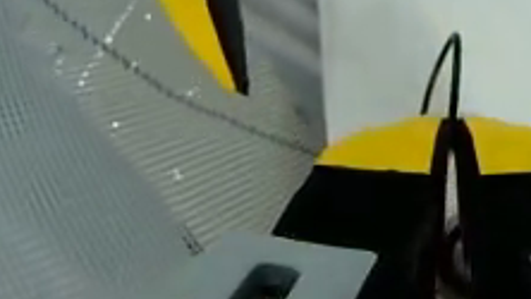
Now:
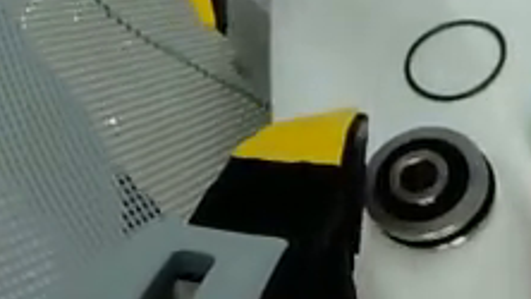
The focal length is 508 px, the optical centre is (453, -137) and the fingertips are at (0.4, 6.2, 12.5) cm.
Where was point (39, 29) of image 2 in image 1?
[90, 112]
